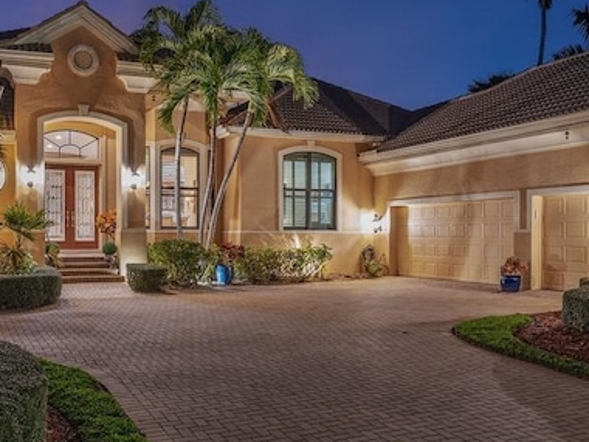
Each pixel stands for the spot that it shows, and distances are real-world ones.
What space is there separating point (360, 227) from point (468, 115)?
15.3ft

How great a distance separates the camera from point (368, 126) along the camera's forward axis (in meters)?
22.0

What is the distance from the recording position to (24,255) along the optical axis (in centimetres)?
1361

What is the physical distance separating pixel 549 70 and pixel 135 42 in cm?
1168

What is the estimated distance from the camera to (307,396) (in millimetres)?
6611

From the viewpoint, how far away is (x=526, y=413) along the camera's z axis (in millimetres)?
6289

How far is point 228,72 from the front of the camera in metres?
15.7

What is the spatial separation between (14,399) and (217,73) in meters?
12.3

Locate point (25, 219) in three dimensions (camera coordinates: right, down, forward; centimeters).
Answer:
(-618, -4, 1442)

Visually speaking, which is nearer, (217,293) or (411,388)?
(411,388)

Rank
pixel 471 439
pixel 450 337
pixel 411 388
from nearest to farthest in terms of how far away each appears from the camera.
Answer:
pixel 471 439 < pixel 411 388 < pixel 450 337

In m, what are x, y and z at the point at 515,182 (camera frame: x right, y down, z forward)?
(5.50, -0.96, 16.72)

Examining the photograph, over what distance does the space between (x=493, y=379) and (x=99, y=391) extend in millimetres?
4413

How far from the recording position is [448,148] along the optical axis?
59.8 ft

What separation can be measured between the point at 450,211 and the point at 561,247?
11.9 feet

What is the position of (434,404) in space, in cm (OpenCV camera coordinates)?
(138, 181, 648)

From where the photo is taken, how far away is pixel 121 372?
290 inches

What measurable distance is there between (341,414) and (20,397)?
3.04 metres

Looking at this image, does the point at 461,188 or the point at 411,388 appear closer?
the point at 411,388

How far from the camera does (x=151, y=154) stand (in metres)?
18.5

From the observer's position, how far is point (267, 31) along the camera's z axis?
59.5ft

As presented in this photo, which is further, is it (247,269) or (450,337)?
(247,269)

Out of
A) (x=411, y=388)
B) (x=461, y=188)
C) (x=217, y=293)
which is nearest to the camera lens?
(x=411, y=388)
